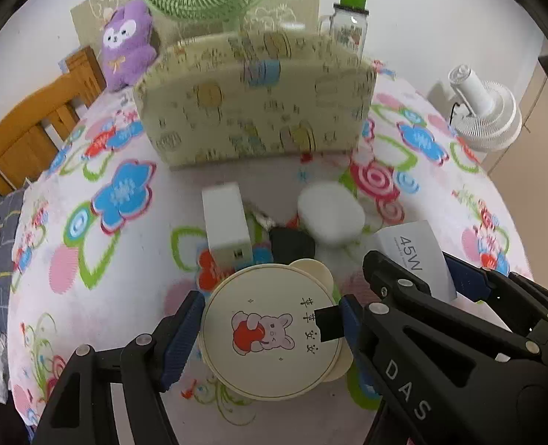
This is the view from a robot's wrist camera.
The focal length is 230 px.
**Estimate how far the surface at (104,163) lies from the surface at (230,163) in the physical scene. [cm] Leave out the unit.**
17.7

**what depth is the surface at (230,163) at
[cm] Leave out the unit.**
21.3

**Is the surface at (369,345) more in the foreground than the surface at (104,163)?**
yes

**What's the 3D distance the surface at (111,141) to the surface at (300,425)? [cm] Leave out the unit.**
38.4

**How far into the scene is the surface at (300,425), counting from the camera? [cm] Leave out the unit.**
10.3

